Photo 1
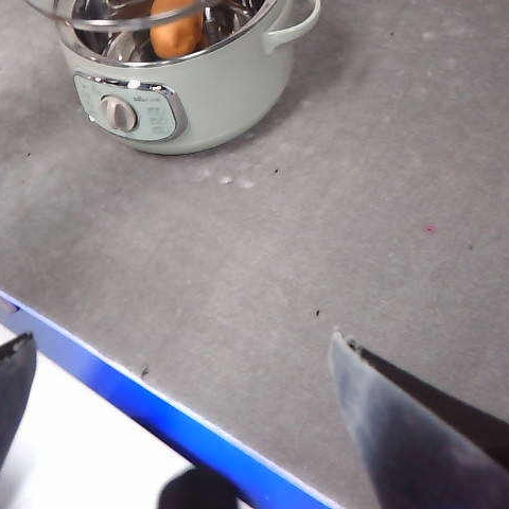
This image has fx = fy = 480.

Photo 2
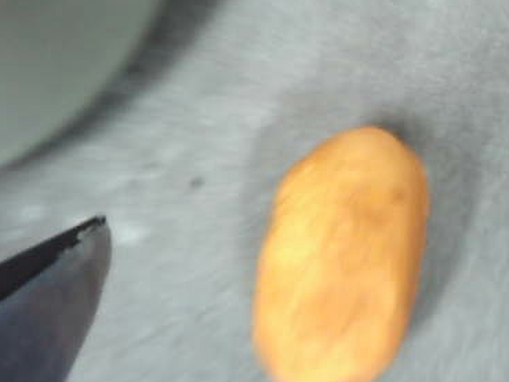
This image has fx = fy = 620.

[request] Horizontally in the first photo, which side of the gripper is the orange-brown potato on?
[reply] left
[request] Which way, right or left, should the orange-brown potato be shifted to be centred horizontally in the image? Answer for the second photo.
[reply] left
